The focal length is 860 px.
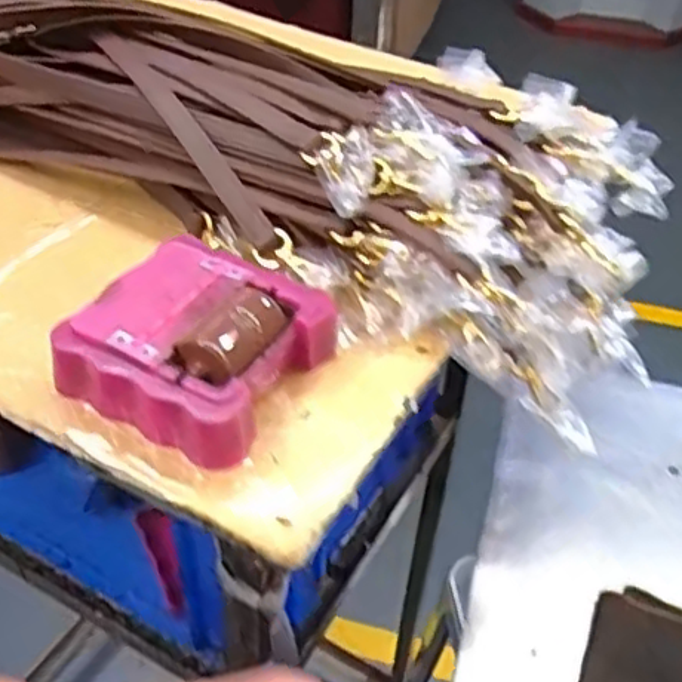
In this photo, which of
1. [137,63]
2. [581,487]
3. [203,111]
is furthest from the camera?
[581,487]

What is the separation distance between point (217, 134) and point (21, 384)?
192 mm

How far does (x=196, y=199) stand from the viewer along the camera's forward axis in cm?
52.1

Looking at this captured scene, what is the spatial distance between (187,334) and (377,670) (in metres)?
1.06

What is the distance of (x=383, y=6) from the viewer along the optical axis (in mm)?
2443

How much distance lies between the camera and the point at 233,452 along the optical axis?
1.313ft

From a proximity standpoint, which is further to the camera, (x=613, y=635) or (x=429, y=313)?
(x=613, y=635)

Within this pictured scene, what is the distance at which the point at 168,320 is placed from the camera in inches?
16.54

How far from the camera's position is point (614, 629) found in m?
0.58

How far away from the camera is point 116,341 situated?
16.15 inches

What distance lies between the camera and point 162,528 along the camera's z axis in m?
0.76

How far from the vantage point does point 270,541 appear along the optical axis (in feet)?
1.23

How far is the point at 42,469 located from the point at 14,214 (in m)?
0.34

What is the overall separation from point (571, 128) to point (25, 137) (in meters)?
0.38

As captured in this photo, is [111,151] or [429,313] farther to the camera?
[111,151]

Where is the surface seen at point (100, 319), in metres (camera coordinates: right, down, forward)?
(-0.117, -0.010, 0.416)

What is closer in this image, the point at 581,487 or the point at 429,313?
the point at 429,313

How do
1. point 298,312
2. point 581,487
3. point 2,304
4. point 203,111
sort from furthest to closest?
point 581,487 > point 203,111 > point 2,304 > point 298,312

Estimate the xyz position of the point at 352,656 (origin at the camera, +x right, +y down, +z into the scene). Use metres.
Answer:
(0.017, 0.488, 1.341)

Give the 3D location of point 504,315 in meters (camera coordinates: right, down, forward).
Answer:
(0.087, -0.014, 0.463)

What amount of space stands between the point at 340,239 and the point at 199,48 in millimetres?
222

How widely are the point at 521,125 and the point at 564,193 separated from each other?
7.5 centimetres

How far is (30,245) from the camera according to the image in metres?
0.52
